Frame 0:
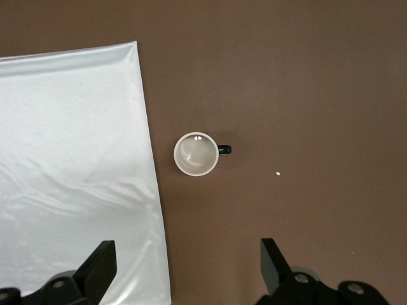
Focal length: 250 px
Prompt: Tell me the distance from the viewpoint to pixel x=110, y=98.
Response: about 59.1 centimeters

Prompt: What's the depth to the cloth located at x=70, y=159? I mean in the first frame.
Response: about 61.1 centimeters

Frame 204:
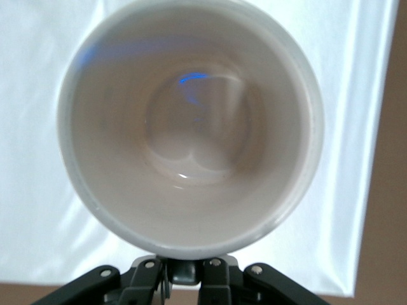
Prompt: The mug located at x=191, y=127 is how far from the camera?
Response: about 17.0 centimeters

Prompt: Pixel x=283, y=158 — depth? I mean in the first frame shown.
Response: about 61.1 centimeters

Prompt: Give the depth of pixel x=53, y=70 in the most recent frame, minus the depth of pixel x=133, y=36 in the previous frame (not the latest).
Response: -28.0 centimeters

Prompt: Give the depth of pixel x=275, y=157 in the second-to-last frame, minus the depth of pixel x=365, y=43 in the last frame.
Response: 31.4 centimeters

